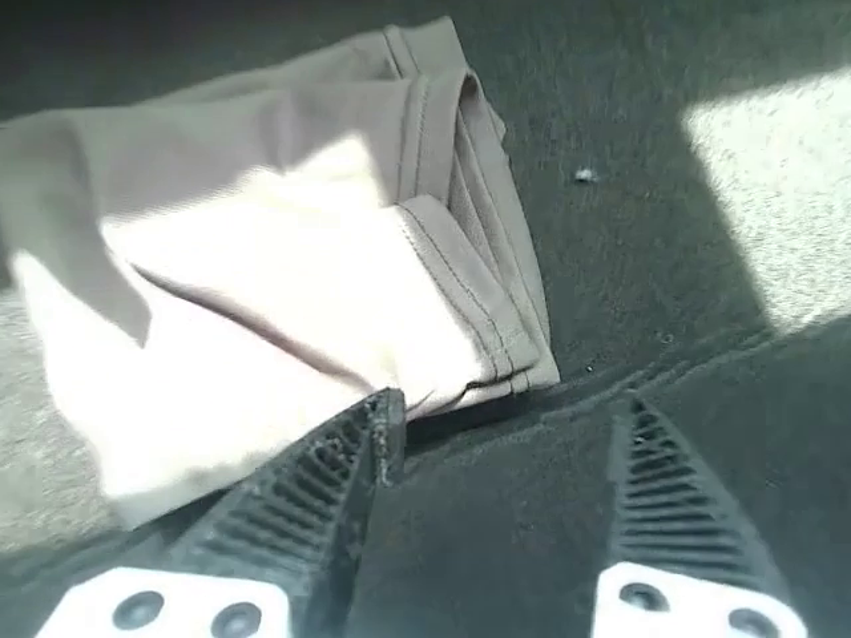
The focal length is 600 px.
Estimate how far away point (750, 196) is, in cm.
26.8
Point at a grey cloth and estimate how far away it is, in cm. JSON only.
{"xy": [249, 251], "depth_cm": 22.1}
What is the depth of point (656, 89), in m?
0.269
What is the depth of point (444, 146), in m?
0.223
